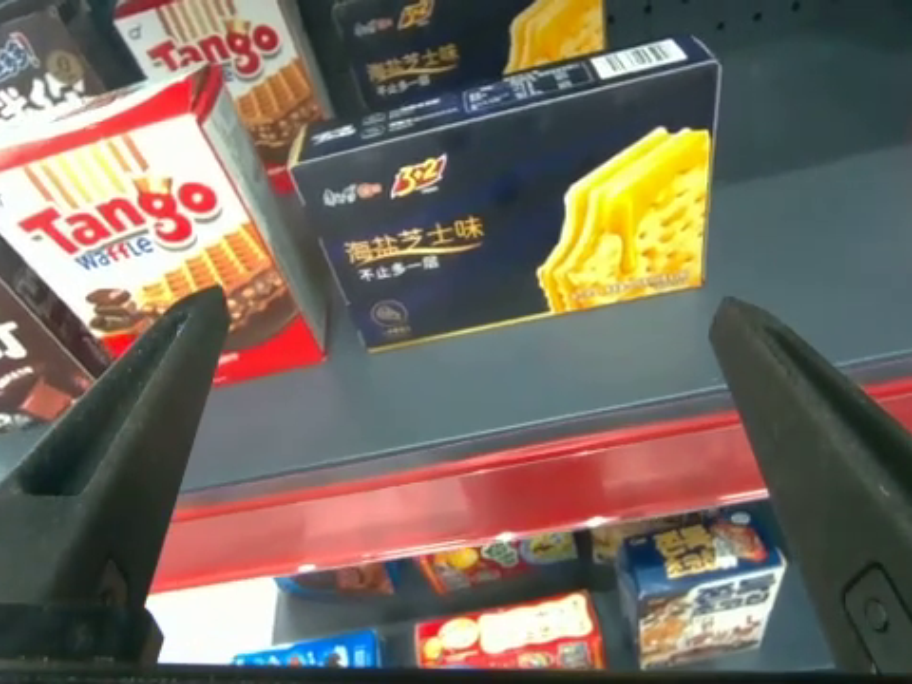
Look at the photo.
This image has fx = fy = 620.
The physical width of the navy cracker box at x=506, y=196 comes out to 10.5 cm.
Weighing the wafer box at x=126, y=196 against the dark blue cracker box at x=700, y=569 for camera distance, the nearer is the wafer box.
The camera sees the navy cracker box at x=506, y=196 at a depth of 24.9 cm.
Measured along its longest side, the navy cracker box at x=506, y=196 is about 16.0 cm.
